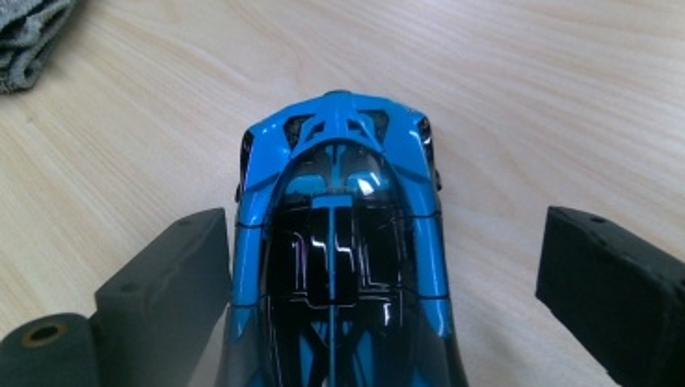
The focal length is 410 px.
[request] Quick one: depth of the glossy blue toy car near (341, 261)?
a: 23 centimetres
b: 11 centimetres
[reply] b
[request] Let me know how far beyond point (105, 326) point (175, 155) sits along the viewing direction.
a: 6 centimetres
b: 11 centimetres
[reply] b
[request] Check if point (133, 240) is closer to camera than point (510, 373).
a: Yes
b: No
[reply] b
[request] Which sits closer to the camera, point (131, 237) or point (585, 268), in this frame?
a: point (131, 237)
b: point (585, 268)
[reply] b
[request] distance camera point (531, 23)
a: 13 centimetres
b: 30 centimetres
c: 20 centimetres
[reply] c
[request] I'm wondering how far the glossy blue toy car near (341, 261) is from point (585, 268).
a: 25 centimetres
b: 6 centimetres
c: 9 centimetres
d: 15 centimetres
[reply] b
